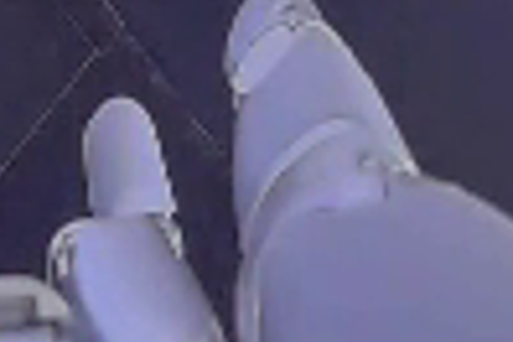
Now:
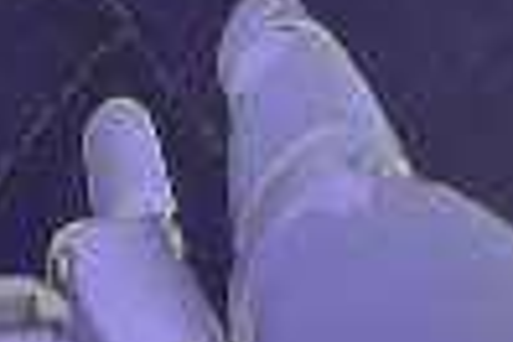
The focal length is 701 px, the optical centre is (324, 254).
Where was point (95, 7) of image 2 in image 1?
[90, 11]
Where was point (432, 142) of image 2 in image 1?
[427, 145]
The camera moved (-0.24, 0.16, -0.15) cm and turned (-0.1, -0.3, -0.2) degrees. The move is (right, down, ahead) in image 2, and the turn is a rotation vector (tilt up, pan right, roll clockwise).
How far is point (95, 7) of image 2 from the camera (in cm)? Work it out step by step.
Match in image 1: (90, 11)
Lens distortion: too large to triangulate
Depth by eye: about 96.6 cm
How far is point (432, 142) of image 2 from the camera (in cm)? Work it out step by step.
Match in image 1: (427, 145)
Lens distortion: too large to triangulate
Depth by eye: about 111.1 cm
